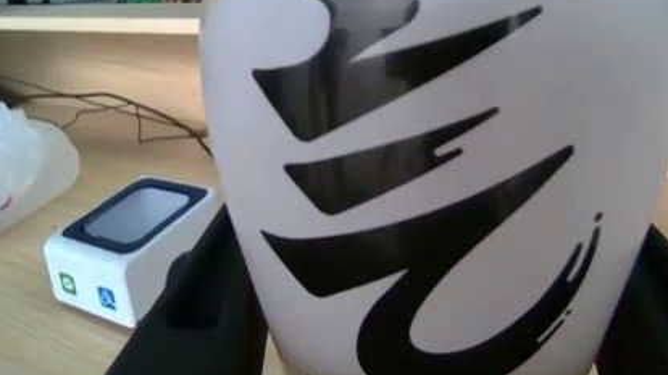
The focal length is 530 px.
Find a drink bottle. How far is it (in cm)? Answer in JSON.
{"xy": [444, 75], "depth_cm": 6.0}
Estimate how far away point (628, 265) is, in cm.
8.2
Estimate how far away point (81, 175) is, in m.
0.62
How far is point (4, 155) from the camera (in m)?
0.51
